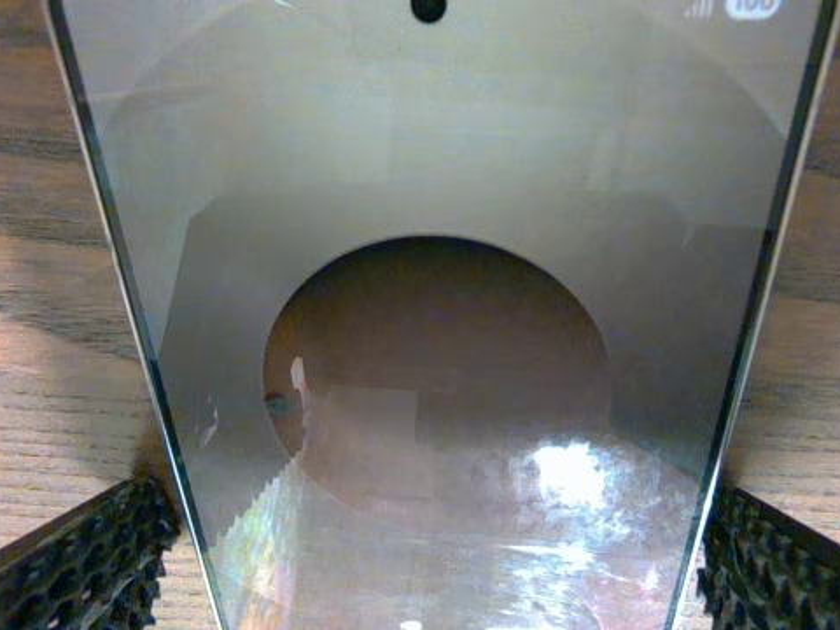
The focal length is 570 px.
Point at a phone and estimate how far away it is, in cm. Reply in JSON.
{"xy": [445, 198], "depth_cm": 6.5}
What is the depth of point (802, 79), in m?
0.06
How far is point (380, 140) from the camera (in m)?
0.06
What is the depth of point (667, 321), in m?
0.07
